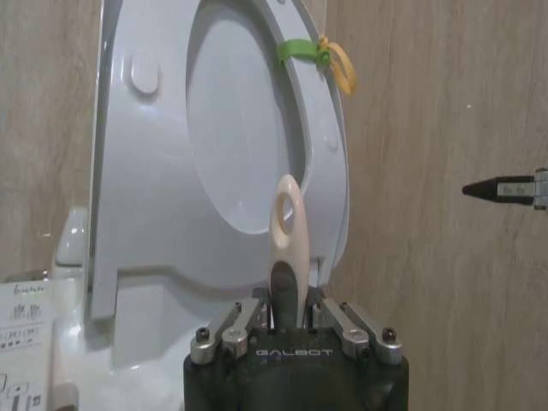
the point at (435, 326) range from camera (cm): 64.8
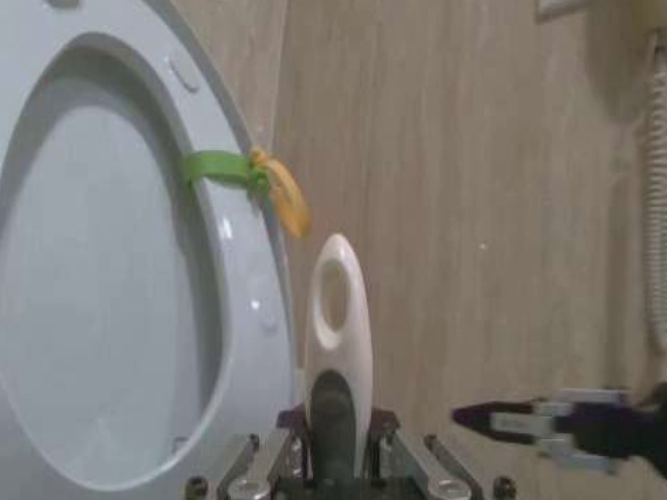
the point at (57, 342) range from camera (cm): 37.7
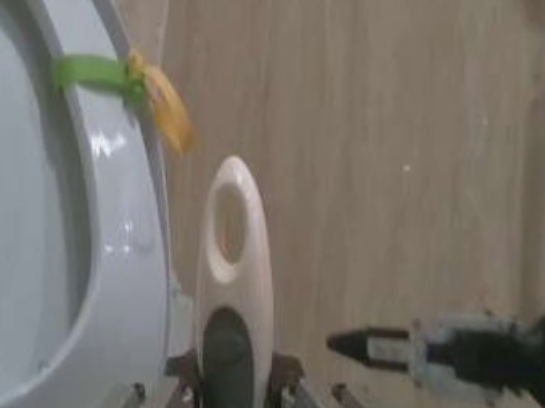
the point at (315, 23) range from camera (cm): 84.9
